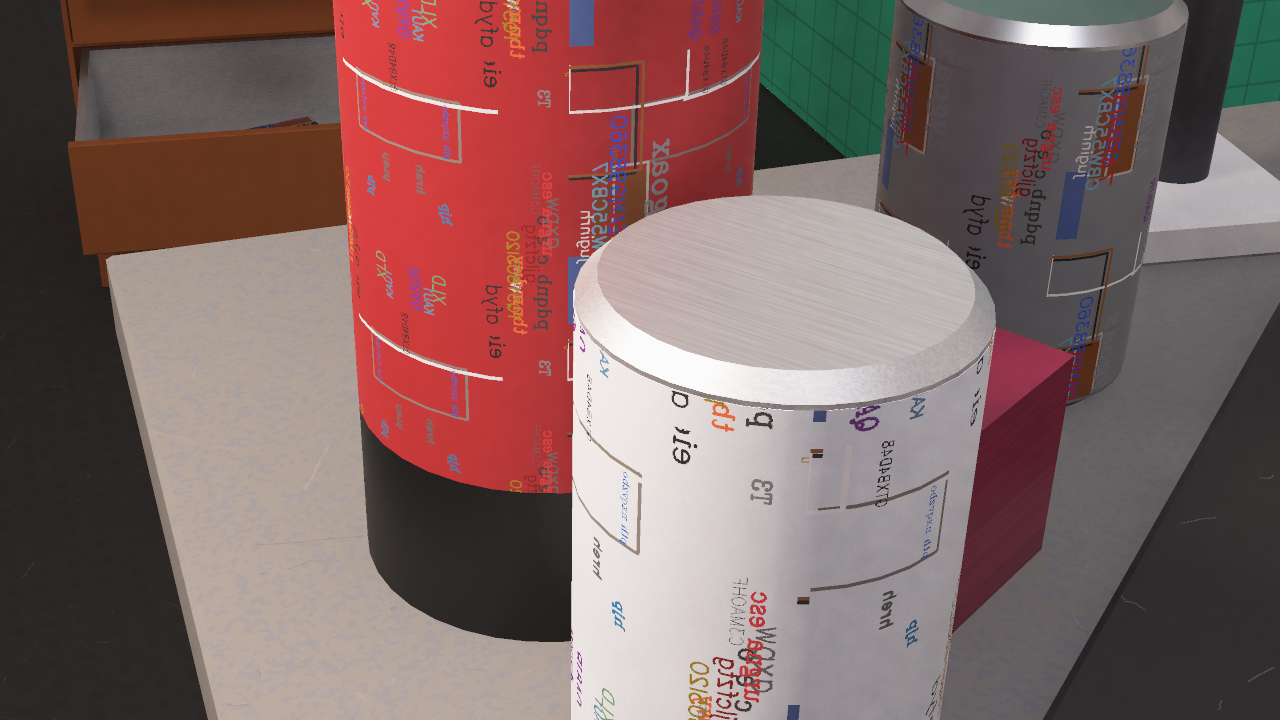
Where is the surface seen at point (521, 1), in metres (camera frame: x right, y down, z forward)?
(-0.021, -0.065, 0.319)

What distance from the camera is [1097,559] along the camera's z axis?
0.425 metres

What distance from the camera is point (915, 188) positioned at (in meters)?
0.462

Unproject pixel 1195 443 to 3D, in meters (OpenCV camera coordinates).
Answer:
(0.148, 0.022, 0.471)

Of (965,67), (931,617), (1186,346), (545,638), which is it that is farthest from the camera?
(1186,346)

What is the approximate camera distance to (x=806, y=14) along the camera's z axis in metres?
2.222

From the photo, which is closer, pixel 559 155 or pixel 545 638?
pixel 559 155

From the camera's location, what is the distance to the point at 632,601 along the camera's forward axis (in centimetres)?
31.2

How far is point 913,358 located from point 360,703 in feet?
0.505

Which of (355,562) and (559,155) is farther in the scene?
(355,562)

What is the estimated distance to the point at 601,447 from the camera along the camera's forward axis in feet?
0.999

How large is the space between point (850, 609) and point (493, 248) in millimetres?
101

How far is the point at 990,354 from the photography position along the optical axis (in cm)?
30.4

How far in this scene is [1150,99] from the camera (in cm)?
44.1

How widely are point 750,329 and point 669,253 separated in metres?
0.030

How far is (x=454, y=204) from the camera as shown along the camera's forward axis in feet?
1.125

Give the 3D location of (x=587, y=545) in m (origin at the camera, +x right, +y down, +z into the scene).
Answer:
(-0.009, 0.034, 0.320)

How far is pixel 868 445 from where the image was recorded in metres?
0.286

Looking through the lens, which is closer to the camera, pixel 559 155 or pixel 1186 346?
pixel 559 155

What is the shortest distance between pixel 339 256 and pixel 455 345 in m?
0.204

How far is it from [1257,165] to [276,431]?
340 mm

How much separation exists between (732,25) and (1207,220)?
270mm

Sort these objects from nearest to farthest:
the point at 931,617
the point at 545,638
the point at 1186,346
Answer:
the point at 931,617
the point at 545,638
the point at 1186,346
